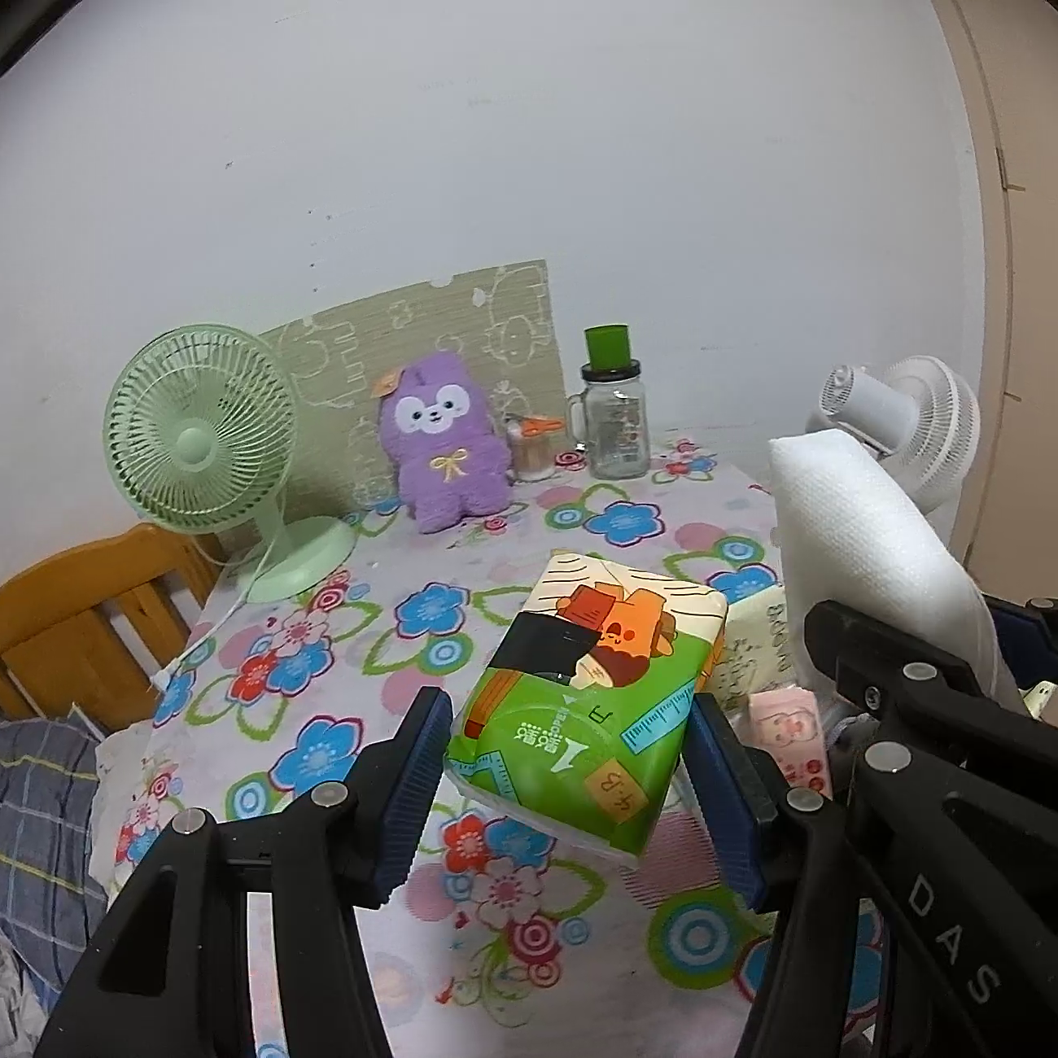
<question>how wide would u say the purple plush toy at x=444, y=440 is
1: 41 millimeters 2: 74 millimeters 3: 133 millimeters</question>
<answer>3</answer>
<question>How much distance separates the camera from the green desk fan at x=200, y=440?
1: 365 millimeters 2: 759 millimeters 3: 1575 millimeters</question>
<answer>1</answer>
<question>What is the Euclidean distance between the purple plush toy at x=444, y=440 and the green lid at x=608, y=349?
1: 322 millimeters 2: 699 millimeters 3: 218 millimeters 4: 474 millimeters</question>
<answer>3</answer>
